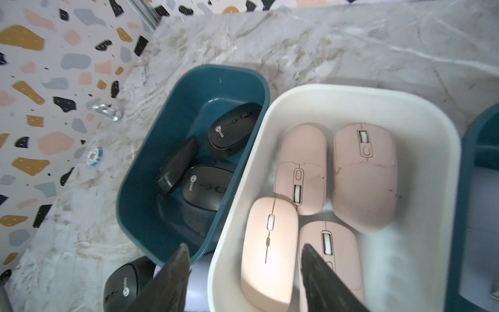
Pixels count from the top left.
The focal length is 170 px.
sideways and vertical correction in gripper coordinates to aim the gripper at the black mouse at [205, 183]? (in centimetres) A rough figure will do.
To line the gripper up with the black mouse at [205, 183] in its own frame, it should move 6 cm left and 5 cm down.
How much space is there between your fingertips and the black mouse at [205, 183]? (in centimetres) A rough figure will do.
Measured from the fingertips, the black mouse at [205, 183] is 15 cm away.
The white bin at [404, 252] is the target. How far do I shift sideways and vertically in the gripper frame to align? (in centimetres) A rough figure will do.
In the tool frame, pointing the fingers straight at the white bin at [404, 252] calls for a shift of 14 cm right and 6 cm down.
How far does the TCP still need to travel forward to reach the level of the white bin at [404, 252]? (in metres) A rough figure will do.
Along the gripper's pointing direction, the white bin at [404, 252] lies ahead of the fingertips by 0.04 m.
